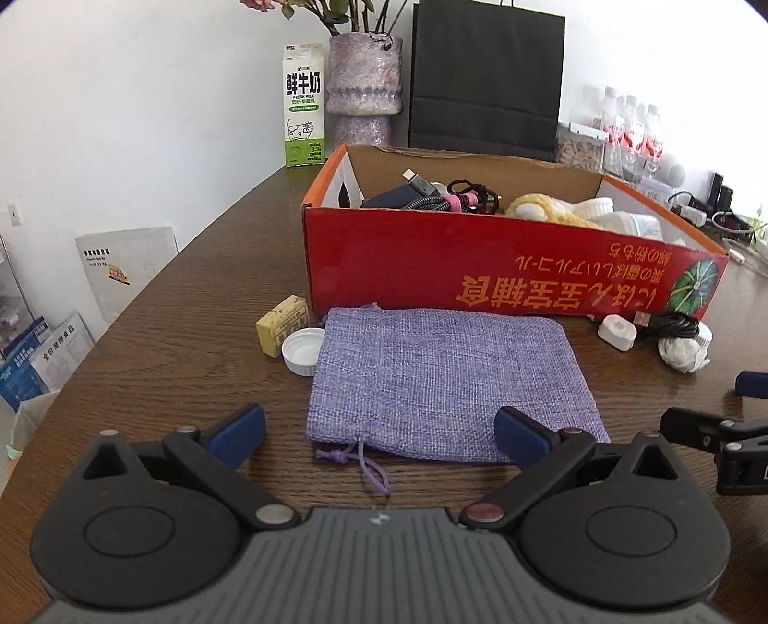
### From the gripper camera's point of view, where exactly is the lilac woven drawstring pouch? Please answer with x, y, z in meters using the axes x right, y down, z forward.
(0.018, 0.029, 0.161)

